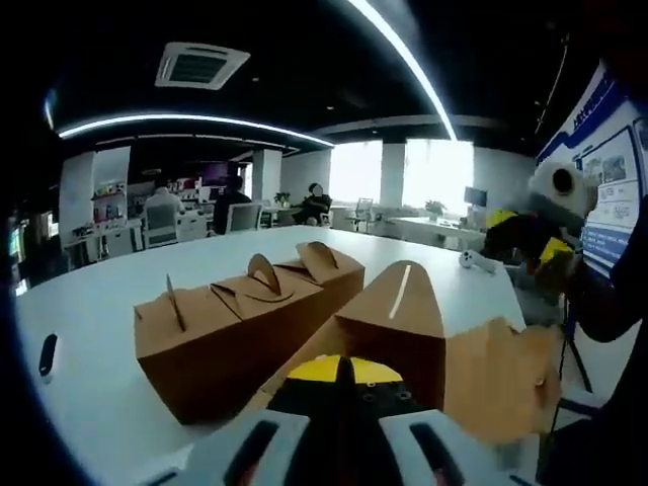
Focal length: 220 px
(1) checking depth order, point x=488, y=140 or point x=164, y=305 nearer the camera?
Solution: Point x=164, y=305.
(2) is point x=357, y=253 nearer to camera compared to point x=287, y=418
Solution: No.
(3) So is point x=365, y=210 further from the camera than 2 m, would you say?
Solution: Yes.
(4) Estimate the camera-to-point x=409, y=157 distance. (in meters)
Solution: 4.1 m.
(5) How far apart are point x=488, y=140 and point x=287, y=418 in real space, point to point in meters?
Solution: 5.0 m.
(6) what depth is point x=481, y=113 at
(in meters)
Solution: 2.4 m.
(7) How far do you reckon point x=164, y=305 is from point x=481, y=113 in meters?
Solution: 4.2 m.
